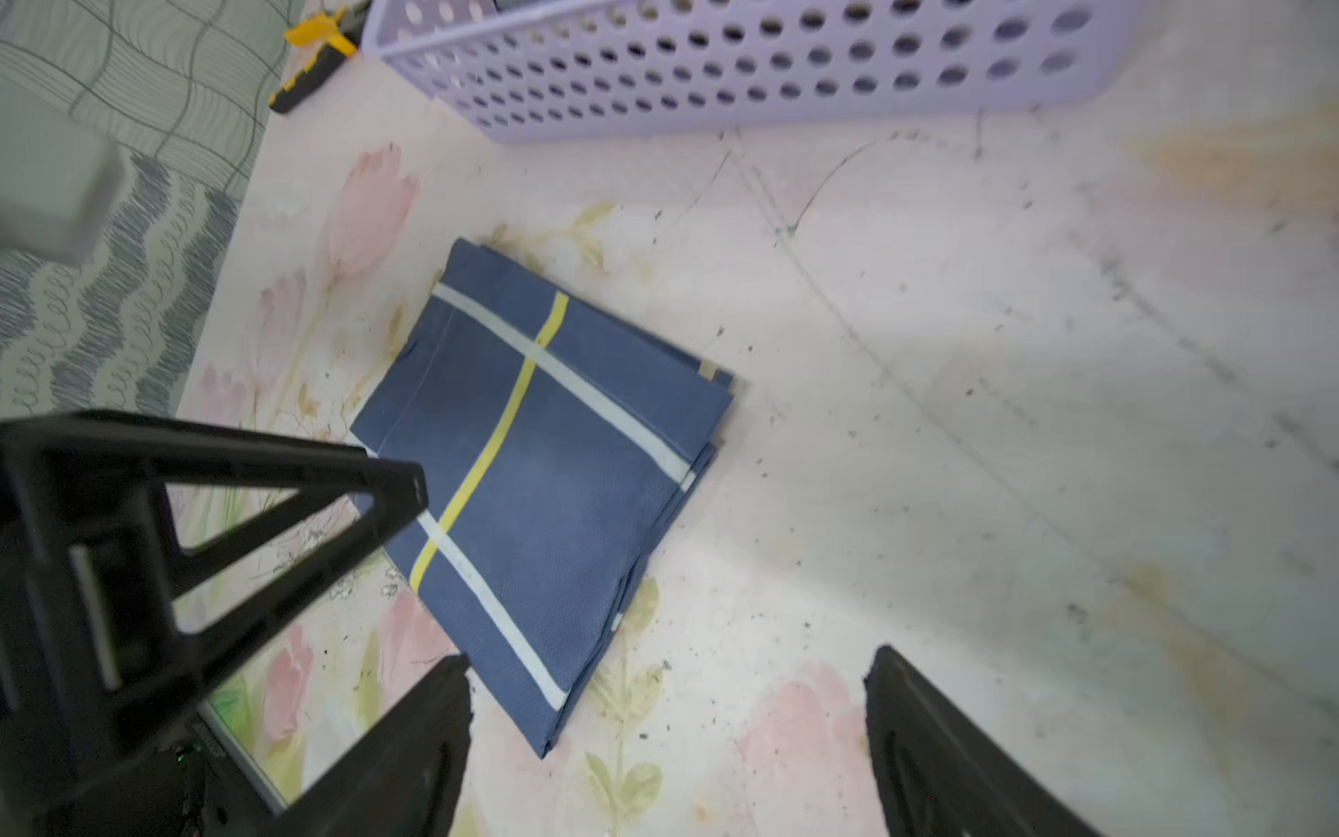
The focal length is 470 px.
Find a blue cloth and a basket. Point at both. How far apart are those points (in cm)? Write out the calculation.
Blue cloth: at (574, 503), depth ≈ 23.2 cm
Basket: at (565, 68), depth ≈ 22.4 cm
Gap across the image ≈ 19.5 cm
Depth gap = 23.2 - 22.4 = 0.8 cm
Distance = √(gap across the image² + depth gap²) = √(19.5² + 0.8²) = 19.5 cm
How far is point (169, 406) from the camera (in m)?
0.51
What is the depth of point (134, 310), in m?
0.48
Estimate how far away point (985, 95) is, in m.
0.17
